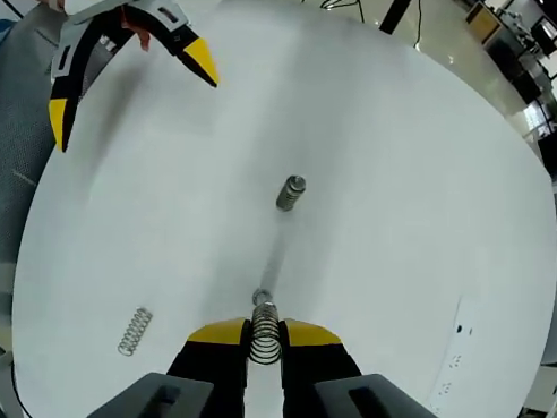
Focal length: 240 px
Estimate how far from the lens point (320,77) is. Measure in mm. Roughly is fine.
274 mm
please estimate depth for point (113,303)
Measure in mm. Roughly is fine.
176 mm
Identify the one closer to the camera: point (393,144) or point (69,269).
point (69,269)
How far does point (337,269) sit from point (320,77) in mm? Roughly is fine.
232 mm
